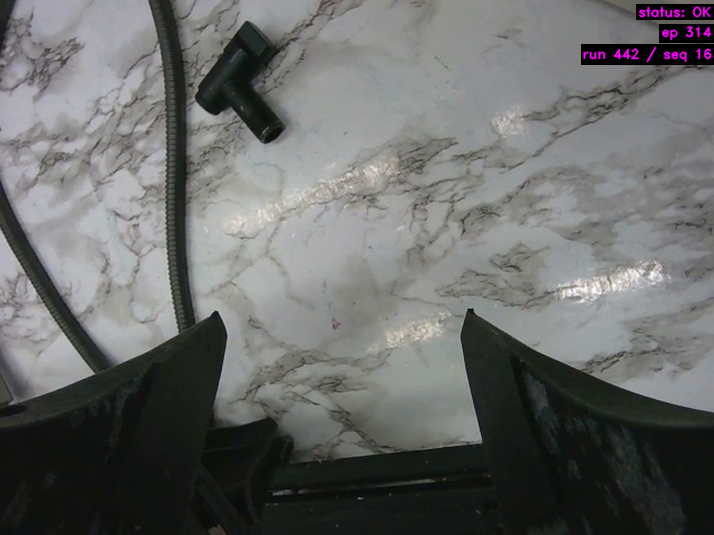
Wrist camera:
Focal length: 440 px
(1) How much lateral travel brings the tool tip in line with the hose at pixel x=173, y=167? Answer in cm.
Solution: left 13.5 cm
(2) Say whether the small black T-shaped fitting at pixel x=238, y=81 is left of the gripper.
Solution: yep
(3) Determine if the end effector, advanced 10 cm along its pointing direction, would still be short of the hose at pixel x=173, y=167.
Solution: yep
